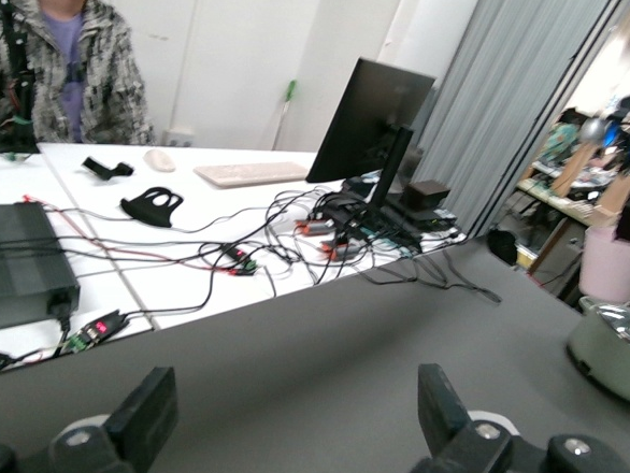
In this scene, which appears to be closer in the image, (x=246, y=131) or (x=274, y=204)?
(x=274, y=204)

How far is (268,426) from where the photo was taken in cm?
58.6

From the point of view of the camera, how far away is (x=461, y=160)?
2.533 metres

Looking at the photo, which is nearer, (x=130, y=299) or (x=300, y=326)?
(x=130, y=299)

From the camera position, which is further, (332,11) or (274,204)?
(332,11)

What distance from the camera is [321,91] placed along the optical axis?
102.79 inches

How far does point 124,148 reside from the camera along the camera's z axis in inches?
46.34

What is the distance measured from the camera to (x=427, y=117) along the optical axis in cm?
267.8

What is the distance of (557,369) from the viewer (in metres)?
0.961

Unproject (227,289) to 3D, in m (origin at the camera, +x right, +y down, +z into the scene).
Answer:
(-0.169, 0.103, 0.812)

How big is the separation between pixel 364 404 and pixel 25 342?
1.654ft

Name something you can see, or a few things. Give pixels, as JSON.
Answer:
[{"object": "cup", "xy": [614, 266]}]

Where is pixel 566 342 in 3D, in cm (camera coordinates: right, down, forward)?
(66.9, 28.2, 108.8)

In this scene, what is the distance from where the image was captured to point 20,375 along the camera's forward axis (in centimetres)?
53.1

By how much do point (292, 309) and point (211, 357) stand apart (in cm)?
21.1

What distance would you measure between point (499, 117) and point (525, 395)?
1.907m

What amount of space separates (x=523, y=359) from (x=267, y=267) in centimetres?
62.5

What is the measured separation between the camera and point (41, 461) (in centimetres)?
10.8
